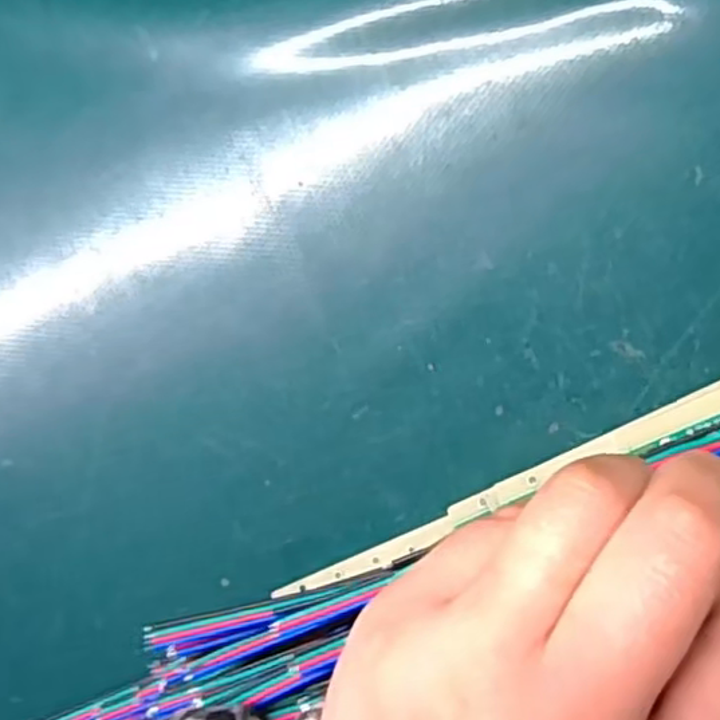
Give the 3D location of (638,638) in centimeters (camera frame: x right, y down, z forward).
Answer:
(4.7, 4.6, 13.4)

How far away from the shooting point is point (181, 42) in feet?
0.843

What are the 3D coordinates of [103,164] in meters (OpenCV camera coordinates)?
(-0.083, -0.065, 0.264)

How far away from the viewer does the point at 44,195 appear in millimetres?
269

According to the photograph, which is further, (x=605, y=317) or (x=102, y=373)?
(x=102, y=373)

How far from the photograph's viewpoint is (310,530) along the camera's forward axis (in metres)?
0.252

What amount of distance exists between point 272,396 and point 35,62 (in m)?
0.138

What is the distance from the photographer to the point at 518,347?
23.8cm

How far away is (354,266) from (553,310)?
6.2cm

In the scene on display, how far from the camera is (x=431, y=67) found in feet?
0.797

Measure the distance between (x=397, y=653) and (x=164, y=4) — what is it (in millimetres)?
212

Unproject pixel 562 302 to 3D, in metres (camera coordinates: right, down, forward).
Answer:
(0.061, -0.018, 0.234)

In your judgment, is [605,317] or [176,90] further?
[176,90]

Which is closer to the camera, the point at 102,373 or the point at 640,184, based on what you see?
the point at 640,184

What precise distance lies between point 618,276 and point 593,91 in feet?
0.184

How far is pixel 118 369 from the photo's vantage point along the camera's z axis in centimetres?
26.4

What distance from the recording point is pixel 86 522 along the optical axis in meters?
0.267

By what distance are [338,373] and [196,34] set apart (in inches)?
4.67

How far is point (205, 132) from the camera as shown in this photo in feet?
0.841

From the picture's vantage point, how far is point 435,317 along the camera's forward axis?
0.242 m

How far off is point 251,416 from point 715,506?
147mm
